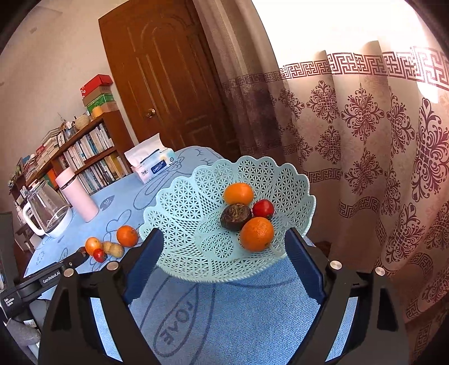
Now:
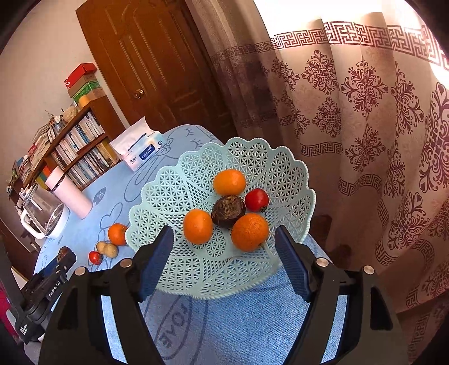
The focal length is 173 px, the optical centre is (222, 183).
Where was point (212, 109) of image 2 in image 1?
[219, 135]
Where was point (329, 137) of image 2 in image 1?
[330, 164]
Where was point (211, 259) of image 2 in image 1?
[219, 260]
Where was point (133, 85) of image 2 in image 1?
[146, 104]
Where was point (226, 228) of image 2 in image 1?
[234, 233]
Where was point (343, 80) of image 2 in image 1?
[343, 107]
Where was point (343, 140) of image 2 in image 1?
[343, 164]
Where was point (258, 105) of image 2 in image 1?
[265, 133]
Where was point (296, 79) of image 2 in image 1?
[301, 108]
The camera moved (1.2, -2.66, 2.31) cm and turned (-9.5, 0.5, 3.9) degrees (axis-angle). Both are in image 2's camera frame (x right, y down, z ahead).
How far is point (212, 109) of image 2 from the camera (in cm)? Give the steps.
In image 1: (219, 135)
Lens distortion: too large to triangulate
Depth ≈ 122.0 cm
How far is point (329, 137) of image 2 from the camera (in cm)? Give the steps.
In image 1: (330, 164)
Lens distortion: too large to triangulate
Depth ≈ 52.0 cm
